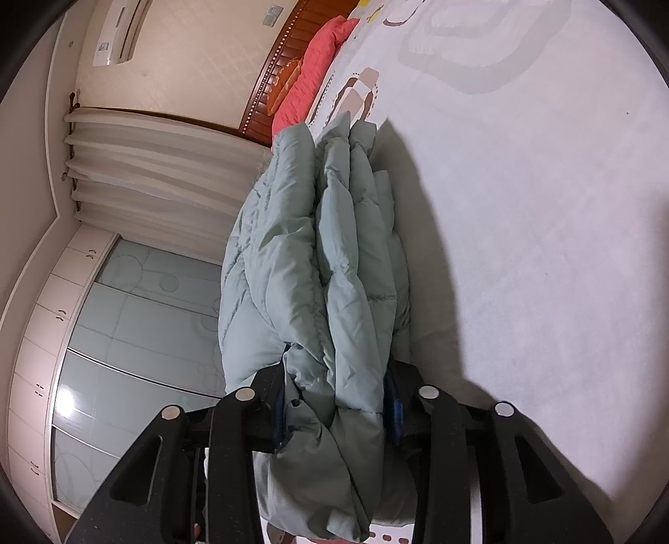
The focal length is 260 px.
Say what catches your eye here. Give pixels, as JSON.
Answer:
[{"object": "glass-fronted wardrobe", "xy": [126, 335]}]

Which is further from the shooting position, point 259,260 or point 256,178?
point 256,178

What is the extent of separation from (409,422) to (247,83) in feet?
6.249

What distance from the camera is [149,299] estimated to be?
1.877 metres

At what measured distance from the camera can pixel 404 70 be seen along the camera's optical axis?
17.8cm

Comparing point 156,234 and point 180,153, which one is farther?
point 156,234

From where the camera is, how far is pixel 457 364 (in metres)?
0.085

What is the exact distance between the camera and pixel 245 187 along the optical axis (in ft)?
5.839

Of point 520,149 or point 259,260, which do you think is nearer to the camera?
point 520,149

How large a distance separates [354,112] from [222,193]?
5.889 ft

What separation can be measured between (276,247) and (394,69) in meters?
0.246

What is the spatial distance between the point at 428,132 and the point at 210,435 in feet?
0.582

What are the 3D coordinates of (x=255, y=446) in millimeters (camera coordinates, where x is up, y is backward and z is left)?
(-48, -61, 24)

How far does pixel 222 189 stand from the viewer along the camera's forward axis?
5.720 feet

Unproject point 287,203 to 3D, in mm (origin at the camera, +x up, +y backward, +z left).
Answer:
(36, -112, 23)

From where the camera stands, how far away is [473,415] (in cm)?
6.8

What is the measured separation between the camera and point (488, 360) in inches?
2.85

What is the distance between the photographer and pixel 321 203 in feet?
0.376
